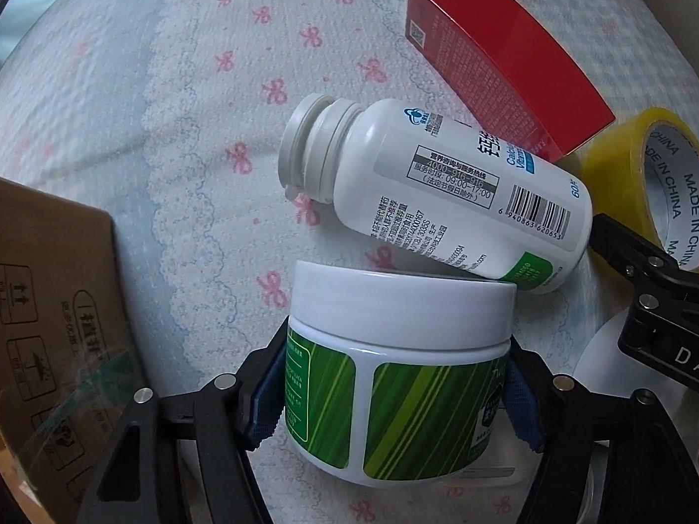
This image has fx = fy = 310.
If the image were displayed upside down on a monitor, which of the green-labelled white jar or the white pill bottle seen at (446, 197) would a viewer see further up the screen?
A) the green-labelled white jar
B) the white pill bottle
A)
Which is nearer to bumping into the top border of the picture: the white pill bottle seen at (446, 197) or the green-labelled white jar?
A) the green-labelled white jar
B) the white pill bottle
B)
